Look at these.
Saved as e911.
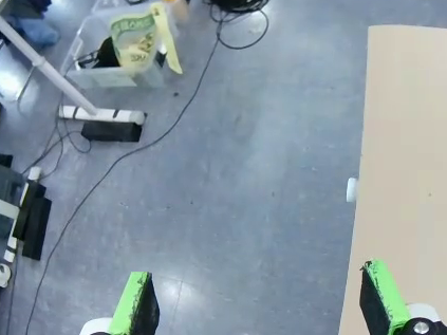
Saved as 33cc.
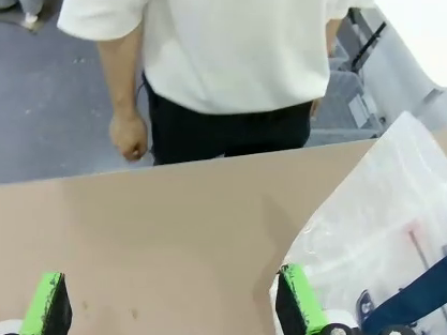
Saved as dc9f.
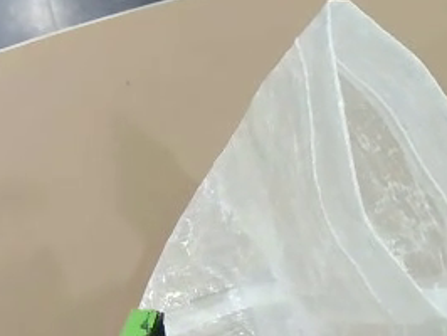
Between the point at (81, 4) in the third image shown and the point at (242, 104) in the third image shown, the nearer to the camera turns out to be the point at (242, 104) in the third image shown.
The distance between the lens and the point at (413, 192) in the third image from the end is 0.37 meters.
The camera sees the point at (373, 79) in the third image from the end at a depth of 0.43 meters.
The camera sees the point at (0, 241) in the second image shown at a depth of 0.42 meters.
